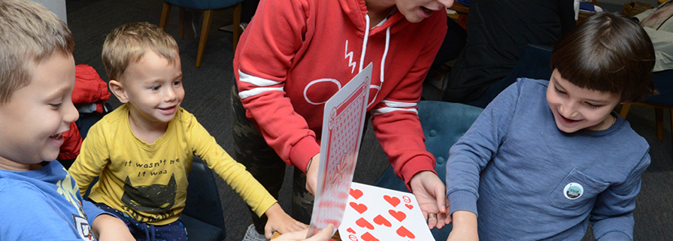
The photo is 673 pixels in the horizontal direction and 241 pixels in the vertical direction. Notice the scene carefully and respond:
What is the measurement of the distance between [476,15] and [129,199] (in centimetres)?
218

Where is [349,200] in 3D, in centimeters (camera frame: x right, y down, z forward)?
(3, 17, 106)

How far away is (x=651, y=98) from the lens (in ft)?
10.6

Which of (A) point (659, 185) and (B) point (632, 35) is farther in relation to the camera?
(A) point (659, 185)

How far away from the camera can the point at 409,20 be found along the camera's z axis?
1.16m

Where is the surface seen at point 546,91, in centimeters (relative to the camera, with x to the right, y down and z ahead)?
(55, -8, 137)

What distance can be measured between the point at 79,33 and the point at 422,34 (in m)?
3.67

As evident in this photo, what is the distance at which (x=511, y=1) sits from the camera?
2.72 meters

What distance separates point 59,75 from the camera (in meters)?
0.77

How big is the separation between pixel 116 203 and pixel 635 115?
3.92 meters

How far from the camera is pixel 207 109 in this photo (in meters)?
3.22

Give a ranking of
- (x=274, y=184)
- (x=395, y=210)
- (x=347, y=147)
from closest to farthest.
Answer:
(x=347, y=147)
(x=395, y=210)
(x=274, y=184)

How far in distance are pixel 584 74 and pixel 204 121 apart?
2.34m

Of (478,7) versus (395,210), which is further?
(478,7)

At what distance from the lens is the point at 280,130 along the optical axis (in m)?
1.19

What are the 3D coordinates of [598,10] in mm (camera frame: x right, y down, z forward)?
(1731, -734, 3489)

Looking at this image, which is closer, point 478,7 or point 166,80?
point 166,80

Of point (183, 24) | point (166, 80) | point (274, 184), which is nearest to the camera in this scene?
point (166, 80)

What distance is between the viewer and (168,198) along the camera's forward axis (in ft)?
4.54

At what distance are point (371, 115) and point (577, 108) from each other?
0.52 metres

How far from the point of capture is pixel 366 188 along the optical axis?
1122 millimetres

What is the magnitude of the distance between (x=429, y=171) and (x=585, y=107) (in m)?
0.39

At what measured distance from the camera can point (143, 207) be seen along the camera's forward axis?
4.50ft
